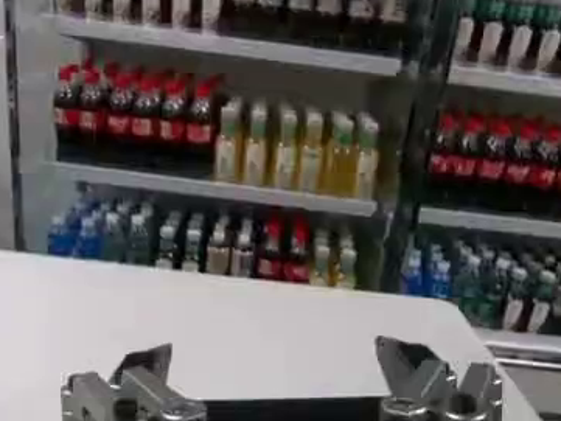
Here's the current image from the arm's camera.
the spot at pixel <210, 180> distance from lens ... 134 cm
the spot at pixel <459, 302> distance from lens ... 145 cm
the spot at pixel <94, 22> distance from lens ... 125 cm
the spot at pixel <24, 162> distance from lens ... 128 cm
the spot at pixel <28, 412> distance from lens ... 38 cm
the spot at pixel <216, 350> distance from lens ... 49 cm
